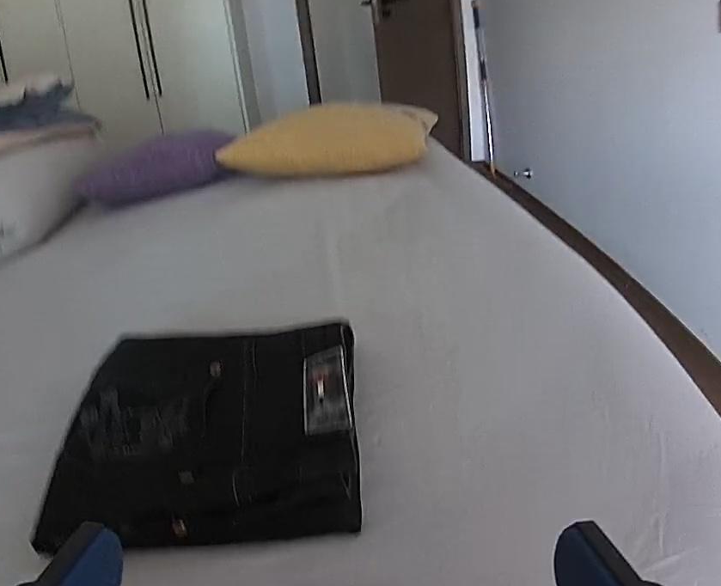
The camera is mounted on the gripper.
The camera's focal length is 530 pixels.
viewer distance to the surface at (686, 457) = 0.31 meters
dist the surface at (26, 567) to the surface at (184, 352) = 0.25 meters
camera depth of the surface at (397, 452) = 0.36 meters
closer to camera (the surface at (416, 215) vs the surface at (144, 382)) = The surface at (144, 382)
